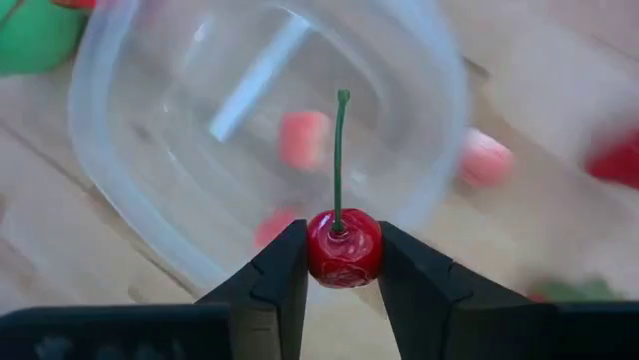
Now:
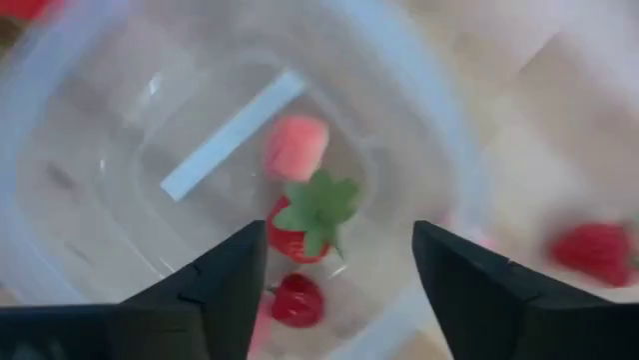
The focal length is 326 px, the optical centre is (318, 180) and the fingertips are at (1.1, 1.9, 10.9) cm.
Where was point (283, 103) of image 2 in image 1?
[295, 40]
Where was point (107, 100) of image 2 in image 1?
[161, 59]
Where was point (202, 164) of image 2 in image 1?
[236, 108]
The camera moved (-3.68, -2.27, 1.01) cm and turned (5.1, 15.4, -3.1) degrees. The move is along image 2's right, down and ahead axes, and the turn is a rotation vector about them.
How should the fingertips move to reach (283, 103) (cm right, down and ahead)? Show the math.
Same point in image 1: (295, 40)
Lens distortion: small
Without the rotation = (295, 40) rotated by (-5.1, -15.4, 3.1) degrees = (213, 63)
Disparity in x = 213 - 283 = -70 px
Pixels from centre = 213 - 318 = -105 px
Depth = (focal length * move right - pixels from centre * move ahead) / disparity = (326 * (-3.68) - (-105) * 1.01) / (-70) = (-1199.68 - (-106.05)) / (-70) = -1093.63 / (-70) = 15.6 cm
Right of the camera = (x - centre x) * depth / focal length = (283 - 318) * 15.6 / 326 = -1.7 cm
Down from the camera = (y - centre y) * depth / focal length = (103 - 180) * 15.6 / 326 = -3.7 cm
From the fingertips = (right, down, depth) - fingertips = (-1.7, -3.7, 15.6) - (1.1, 1.9, 10.9) = (-2.8, -5.6, 4.7) cm
Between the fingers? no
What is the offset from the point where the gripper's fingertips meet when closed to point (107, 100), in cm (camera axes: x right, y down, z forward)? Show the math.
Same point in image 1: (161, 59)
Lens distortion: small
Without the rotation = (161, 59) rotated by (-5.1, -15.4, 3.1) degrees = (49, 60)
Disparity in x = 49 - 107 = -58 px
Pixels from centre = 49 - 318 = -269 px
Depth = (focal length * move right - pixels from centre * move ahead) / disparity = (326 * (-3.68) - (-269) * 1.01) / (-58) = (-1199.68 - (-271.69)) / (-58) = -927.99 / (-58) = 16.0 cm
Right of the camera: about -10.5 cm
Down from the camera: about -4.0 cm
From the fingertips = (right, down, depth) - fingertips = (-10.5, -4.0, 16.0) - (1.1, 1.9, 10.9) = (-11.6, -5.9, 5.1) cm
Between the fingers? no
